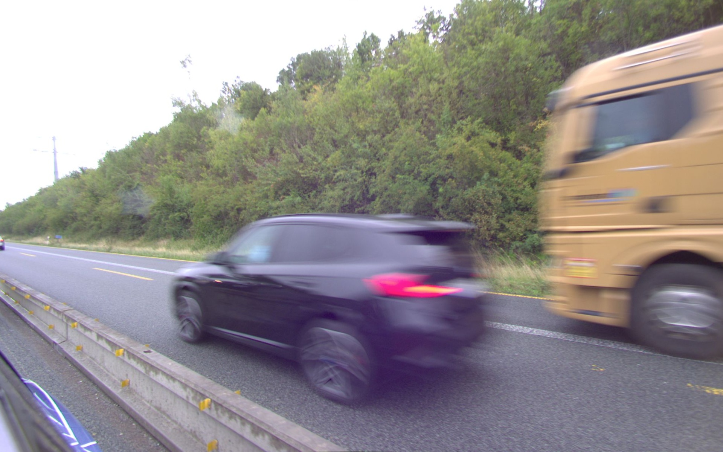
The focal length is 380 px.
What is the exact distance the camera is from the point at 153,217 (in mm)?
30551

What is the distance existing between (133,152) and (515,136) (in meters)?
51.8

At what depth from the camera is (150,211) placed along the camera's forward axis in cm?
3022

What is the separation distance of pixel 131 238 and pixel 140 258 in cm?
1423

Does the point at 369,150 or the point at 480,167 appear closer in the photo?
the point at 480,167

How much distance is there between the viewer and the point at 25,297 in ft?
19.4

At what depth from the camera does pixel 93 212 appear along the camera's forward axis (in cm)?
4252

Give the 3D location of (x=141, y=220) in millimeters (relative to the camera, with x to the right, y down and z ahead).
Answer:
(-19108, -411, 33387)

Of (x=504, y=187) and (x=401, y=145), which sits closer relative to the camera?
(x=504, y=187)

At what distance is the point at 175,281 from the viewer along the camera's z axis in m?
11.2

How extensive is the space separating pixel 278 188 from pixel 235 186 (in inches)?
217

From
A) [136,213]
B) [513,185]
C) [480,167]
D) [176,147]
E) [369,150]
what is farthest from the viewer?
[176,147]

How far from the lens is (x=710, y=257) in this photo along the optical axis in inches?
156

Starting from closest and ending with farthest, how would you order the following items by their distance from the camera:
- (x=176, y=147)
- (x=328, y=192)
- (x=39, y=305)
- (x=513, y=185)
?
(x=39, y=305) → (x=513, y=185) → (x=328, y=192) → (x=176, y=147)

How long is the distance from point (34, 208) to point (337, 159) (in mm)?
85434

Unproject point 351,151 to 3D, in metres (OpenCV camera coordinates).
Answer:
(-0.22, -3.41, 17.95)

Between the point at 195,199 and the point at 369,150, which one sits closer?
the point at 369,150

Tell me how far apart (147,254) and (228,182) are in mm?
7112

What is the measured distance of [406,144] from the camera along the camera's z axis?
14.8 meters

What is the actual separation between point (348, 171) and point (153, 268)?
8.98 m

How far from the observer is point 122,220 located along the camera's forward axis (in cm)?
3544

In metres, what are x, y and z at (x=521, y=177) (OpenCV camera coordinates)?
(5.34, -1.49, 12.13)

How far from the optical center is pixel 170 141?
3994cm
